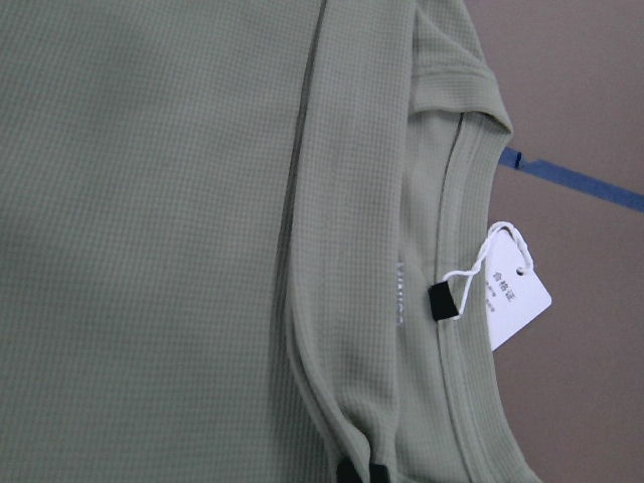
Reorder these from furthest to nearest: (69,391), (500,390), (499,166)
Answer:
(499,166), (500,390), (69,391)

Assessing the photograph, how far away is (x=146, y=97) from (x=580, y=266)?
0.687 ft

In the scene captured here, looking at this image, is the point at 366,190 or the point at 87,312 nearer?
the point at 87,312

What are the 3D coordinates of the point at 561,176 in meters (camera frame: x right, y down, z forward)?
(0.120, -0.032, 0.234)

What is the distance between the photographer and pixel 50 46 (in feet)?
0.554

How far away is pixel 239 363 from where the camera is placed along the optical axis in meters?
0.164

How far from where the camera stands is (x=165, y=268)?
162 millimetres

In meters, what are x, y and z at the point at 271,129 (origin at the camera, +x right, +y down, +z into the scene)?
(-0.021, -0.045, 0.187)

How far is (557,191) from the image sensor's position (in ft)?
0.761

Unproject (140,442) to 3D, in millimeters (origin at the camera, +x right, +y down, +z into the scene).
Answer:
(-59, 65, 150)

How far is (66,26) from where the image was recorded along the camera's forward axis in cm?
17.2

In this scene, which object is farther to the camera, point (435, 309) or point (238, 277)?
point (435, 309)

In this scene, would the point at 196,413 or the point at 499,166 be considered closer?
the point at 196,413

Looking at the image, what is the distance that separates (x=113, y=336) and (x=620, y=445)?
0.222 m

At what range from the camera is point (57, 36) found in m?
0.170

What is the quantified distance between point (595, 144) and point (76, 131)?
0.808ft

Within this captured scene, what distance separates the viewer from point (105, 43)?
0.175 meters

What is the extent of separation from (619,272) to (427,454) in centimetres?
13.9

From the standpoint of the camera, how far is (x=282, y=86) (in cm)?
19.3

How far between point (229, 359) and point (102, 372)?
4.1 cm

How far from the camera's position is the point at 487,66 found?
233mm

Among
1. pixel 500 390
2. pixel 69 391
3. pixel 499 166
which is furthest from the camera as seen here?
pixel 499 166

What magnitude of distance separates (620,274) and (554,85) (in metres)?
0.104
